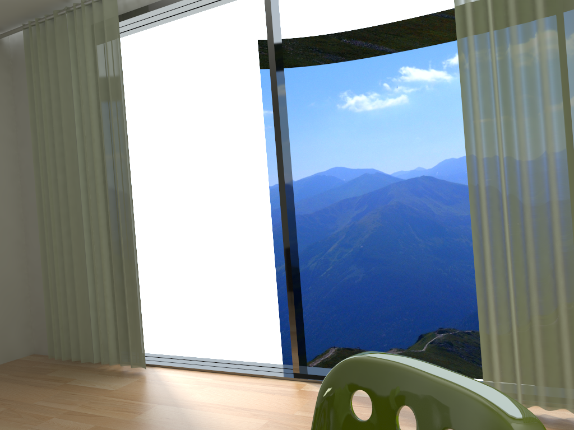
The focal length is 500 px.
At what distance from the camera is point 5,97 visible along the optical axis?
159 inches

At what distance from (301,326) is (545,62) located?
1.92 meters

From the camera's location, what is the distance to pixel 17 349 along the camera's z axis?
3.98m

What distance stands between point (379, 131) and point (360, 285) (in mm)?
2806

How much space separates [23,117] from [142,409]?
2663 millimetres

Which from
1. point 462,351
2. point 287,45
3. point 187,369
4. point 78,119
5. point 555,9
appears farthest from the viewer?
point 287,45

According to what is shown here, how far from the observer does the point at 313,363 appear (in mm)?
9182

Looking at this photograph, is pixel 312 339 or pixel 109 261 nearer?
pixel 109 261

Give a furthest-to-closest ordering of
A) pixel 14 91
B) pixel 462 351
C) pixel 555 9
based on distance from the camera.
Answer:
pixel 462 351 > pixel 14 91 > pixel 555 9

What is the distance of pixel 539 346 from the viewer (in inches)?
87.6

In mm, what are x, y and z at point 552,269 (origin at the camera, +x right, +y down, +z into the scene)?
(1182, 243, 2213)

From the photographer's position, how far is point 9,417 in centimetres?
272

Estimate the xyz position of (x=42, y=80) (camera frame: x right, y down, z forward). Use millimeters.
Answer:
(-1824, -1001, 3706)

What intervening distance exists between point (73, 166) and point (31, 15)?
123 centimetres

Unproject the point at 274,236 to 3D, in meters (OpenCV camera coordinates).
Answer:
(-0.22, 0.40, 9.11)

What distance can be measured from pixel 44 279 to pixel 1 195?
2.55ft

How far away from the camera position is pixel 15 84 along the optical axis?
4.08 m

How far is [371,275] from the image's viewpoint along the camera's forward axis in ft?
29.5

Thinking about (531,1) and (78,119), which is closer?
(531,1)

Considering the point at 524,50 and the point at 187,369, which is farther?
the point at 187,369

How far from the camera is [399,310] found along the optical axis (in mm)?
8868

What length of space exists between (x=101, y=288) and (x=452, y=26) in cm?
734

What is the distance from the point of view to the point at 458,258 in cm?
845
